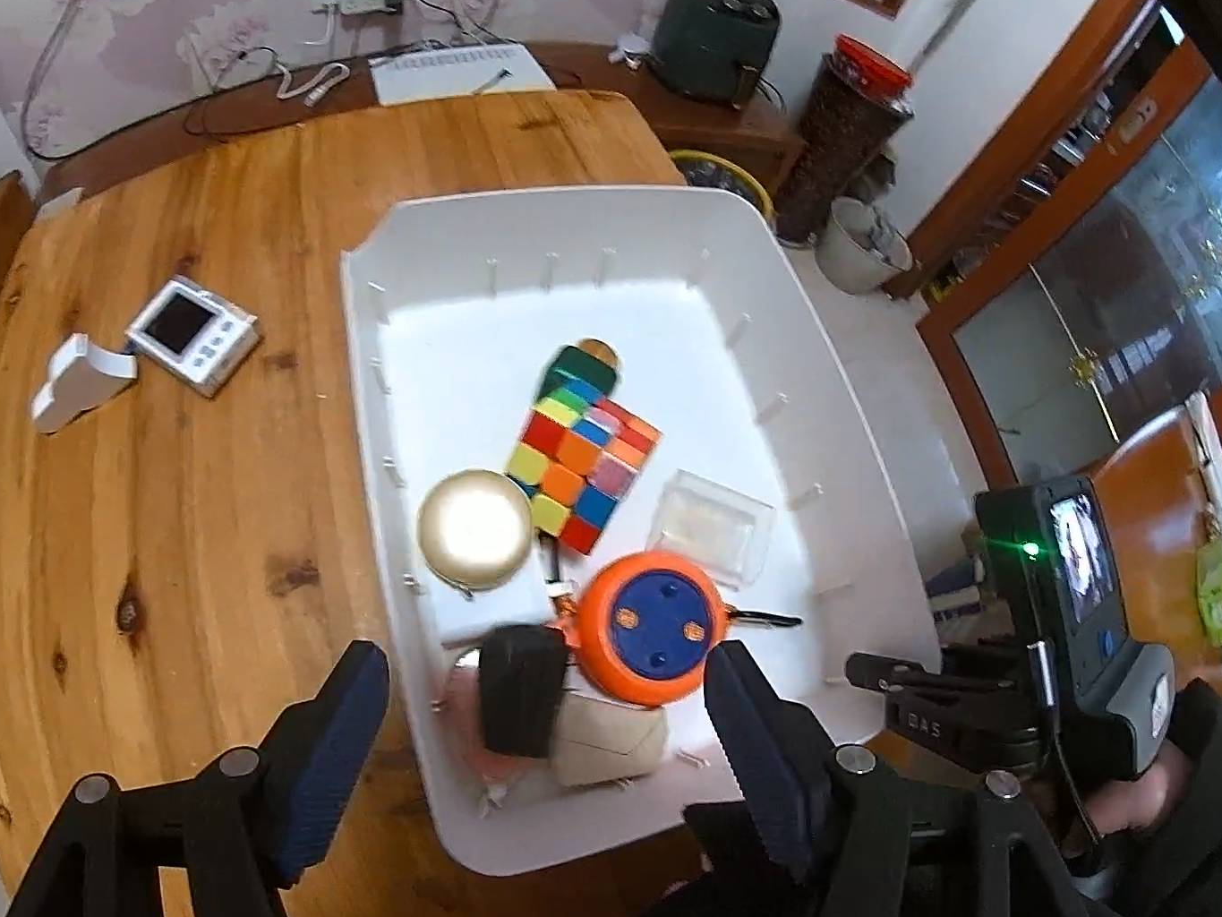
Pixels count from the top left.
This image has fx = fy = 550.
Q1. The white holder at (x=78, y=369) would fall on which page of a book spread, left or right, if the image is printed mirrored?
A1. right

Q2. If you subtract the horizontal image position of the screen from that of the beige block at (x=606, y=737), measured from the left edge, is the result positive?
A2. yes

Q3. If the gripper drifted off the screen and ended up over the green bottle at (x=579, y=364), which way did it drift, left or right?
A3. right

